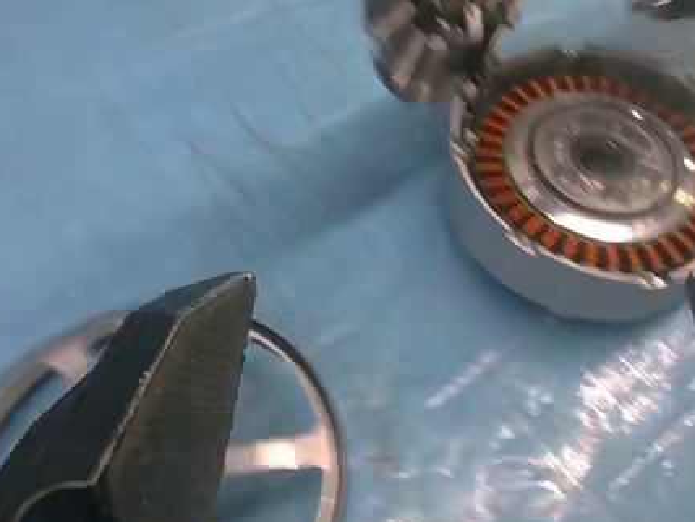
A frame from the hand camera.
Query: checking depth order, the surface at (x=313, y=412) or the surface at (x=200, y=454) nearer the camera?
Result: the surface at (x=200, y=454)
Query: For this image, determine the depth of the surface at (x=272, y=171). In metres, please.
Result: 0.222 m
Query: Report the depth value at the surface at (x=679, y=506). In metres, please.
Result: 0.162 m
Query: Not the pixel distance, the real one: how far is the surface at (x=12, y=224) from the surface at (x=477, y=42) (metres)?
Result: 0.159 m
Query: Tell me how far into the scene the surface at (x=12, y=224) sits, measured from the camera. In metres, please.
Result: 0.213 m
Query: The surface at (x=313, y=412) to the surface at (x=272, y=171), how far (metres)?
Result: 0.087 m
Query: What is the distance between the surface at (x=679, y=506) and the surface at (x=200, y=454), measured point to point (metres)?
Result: 0.138 m
